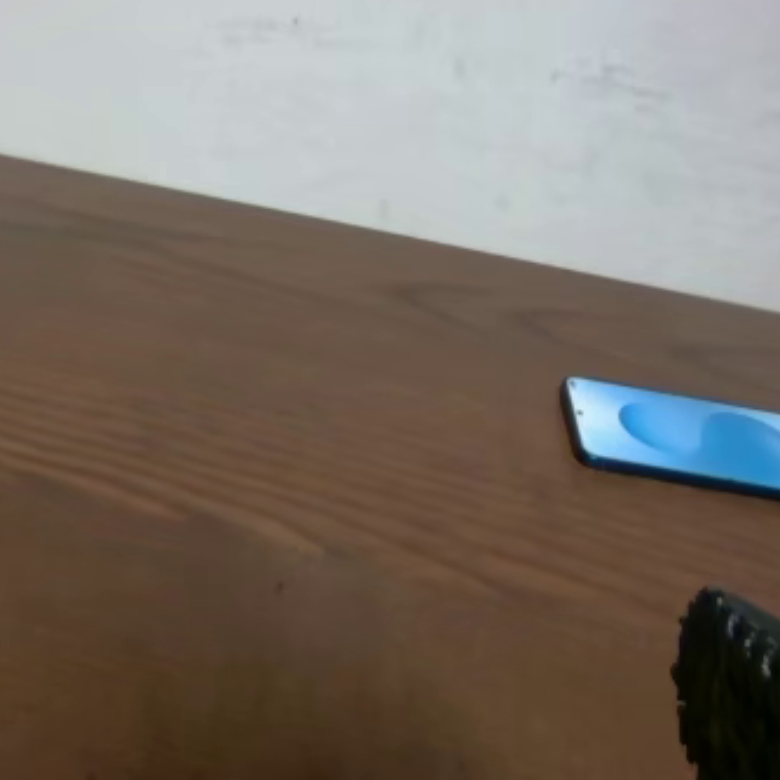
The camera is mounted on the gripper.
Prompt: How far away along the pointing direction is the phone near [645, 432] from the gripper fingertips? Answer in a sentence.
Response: The along-axis distance from the fingertips to the phone near [645, 432] works out to 279 mm.

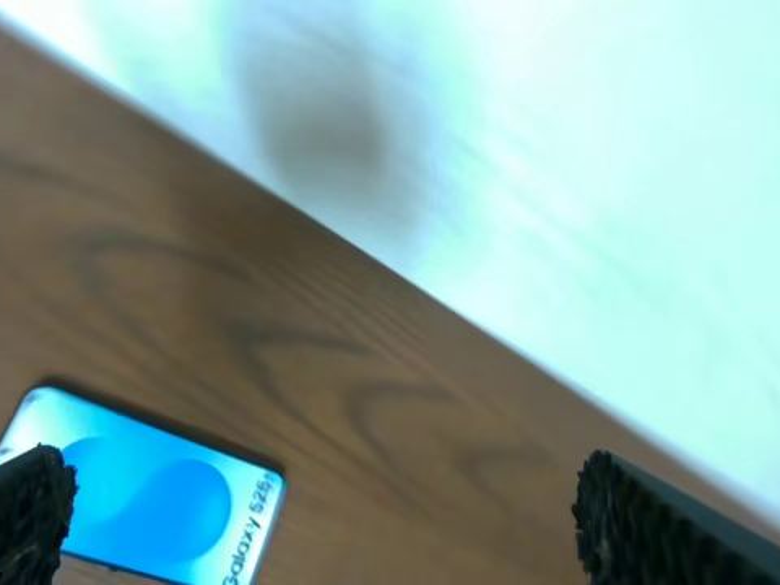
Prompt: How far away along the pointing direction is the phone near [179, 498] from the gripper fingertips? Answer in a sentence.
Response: The along-axis distance from the fingertips to the phone near [179, 498] works out to 145 mm.

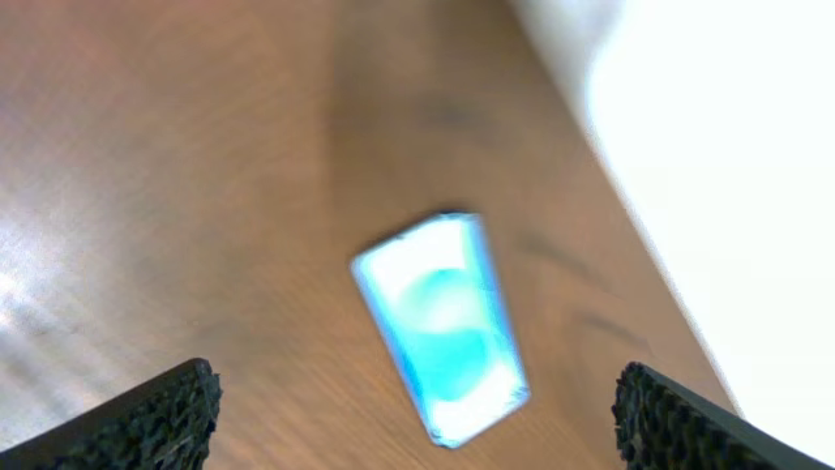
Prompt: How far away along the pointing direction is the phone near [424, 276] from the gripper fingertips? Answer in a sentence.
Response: The along-axis distance from the fingertips to the phone near [424, 276] works out to 151 mm.

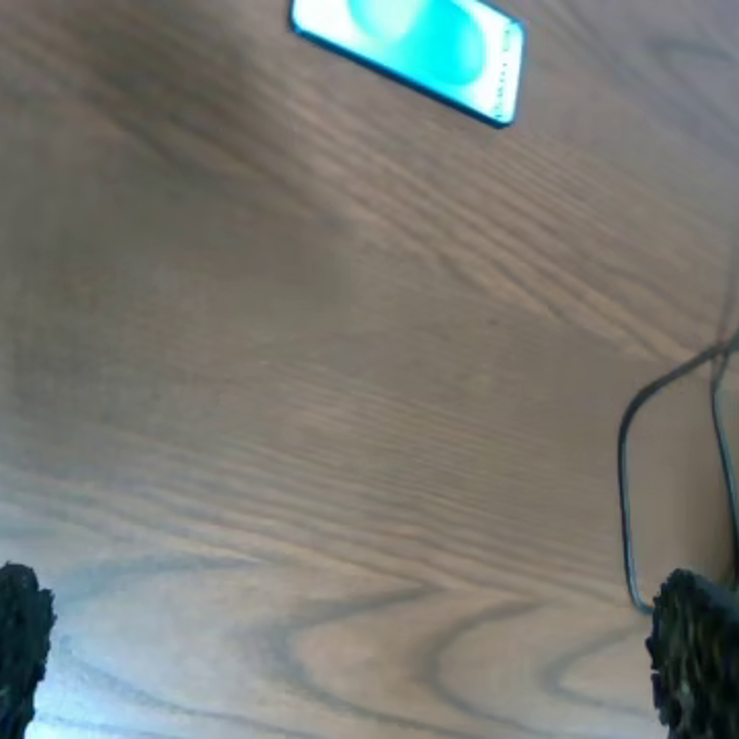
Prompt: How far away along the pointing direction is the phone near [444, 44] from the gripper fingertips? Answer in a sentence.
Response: The along-axis distance from the fingertips to the phone near [444, 44] works out to 374 mm.

